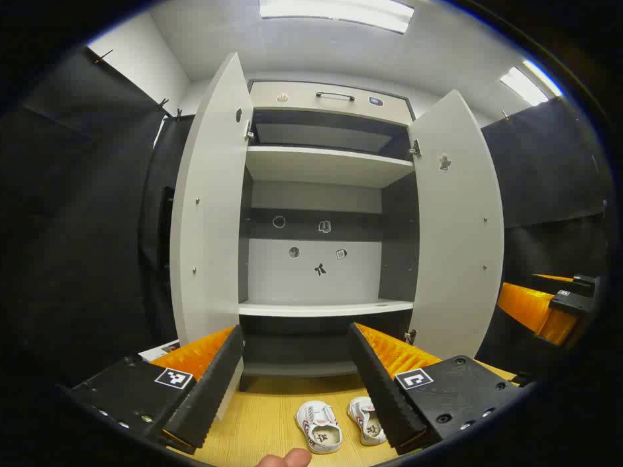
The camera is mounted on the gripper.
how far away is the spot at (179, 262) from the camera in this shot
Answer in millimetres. Somewhere near 215 millimetres.
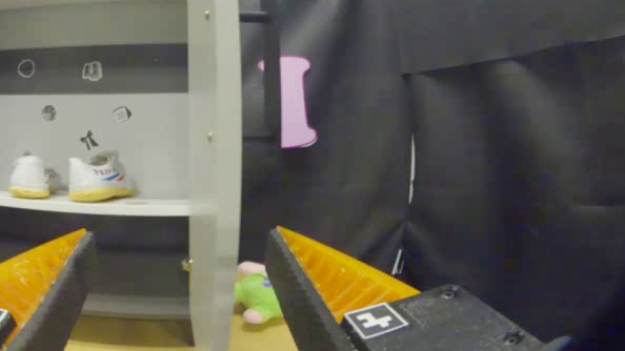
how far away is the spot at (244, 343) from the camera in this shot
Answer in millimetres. Somewhere near 543 millimetres.
